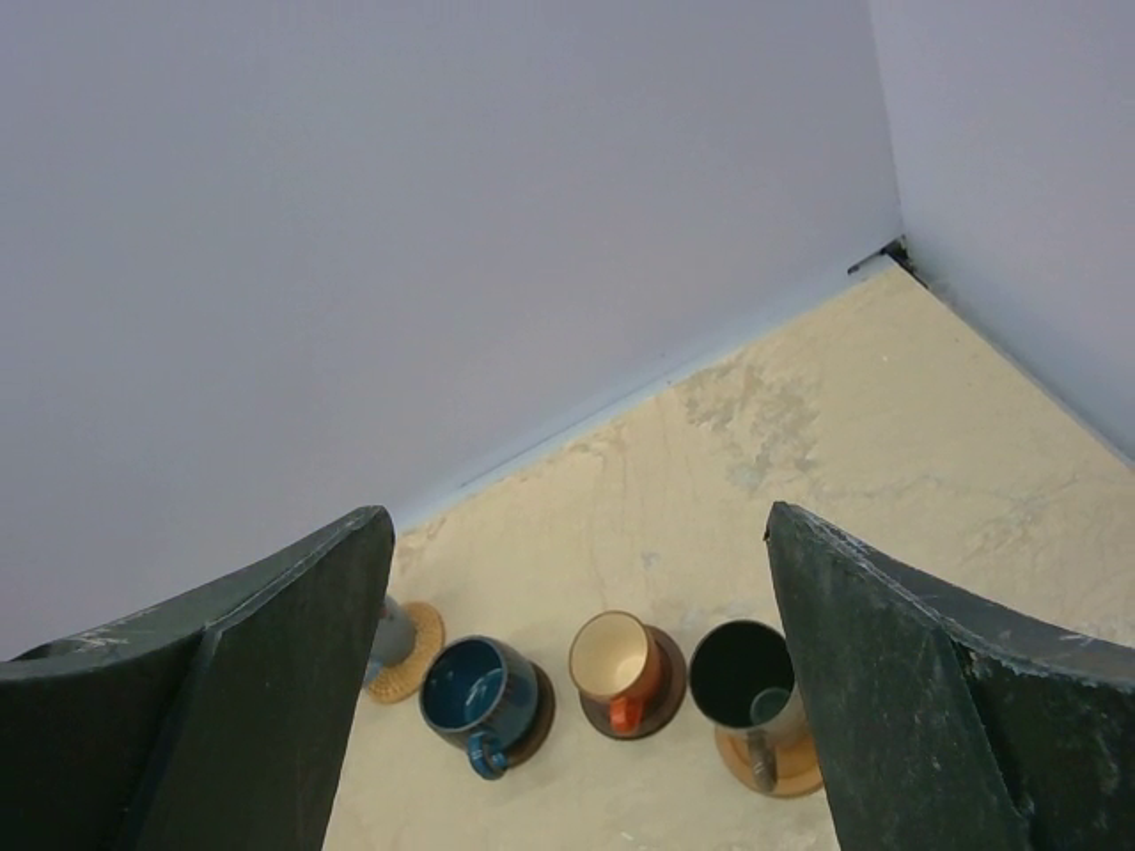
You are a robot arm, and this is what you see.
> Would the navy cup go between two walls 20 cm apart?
Yes.
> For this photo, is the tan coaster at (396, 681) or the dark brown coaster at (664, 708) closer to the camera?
The dark brown coaster.
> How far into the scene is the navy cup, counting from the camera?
57.5 cm.
